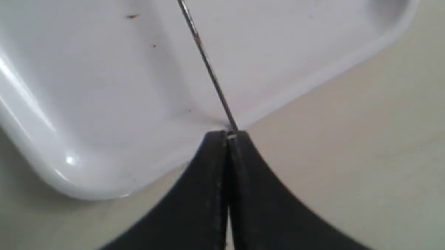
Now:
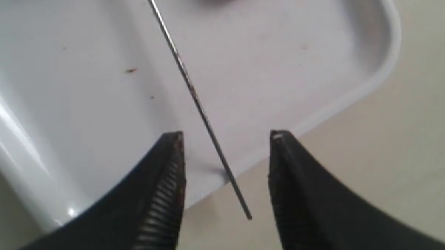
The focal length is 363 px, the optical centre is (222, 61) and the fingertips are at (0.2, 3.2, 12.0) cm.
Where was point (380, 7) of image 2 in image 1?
out of view
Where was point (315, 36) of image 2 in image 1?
out of view
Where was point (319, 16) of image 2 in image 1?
out of view
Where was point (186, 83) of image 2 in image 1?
[190, 29]
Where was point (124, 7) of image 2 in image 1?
out of view
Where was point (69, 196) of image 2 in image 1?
[68, 145]
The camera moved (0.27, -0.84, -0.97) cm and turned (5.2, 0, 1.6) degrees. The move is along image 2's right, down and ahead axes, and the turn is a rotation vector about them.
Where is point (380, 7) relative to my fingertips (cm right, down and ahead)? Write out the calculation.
Same point in image 1: out of view, so can't triangulate
Depth ≈ 18.9 cm
Right of the camera = (x - centre x) · depth / focal length = (380 - 222) · 18.9 / 363 = 8.2 cm
Down from the camera = (y - centre y) · depth / focal length = (7 - 61) · 18.9 / 363 = -2.8 cm
From the fingertips = (right, down, depth) - fingertips = (8.2, -2.8, 18.9) - (0.2, 3.2, 12.0) = (8.0, -6.0, 6.9) cm
Between the fingers? no
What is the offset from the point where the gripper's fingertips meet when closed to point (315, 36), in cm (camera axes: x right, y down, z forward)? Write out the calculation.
Same point in image 1: out of view, so can't triangulate
Depth ≈ 18.9 cm
Right of the camera = (x - centre x) · depth / focal length = (315 - 222) · 18.9 / 363 = 4.8 cm
Down from the camera = (y - centre y) · depth / focal length = (36 - 61) · 18.9 / 363 = -1.3 cm
From the fingertips = (right, down, depth) - fingertips = (4.8, -1.3, 18.9) - (0.2, 3.2, 12.0) = (4.6, -4.5, 6.9) cm
Between the fingers? no
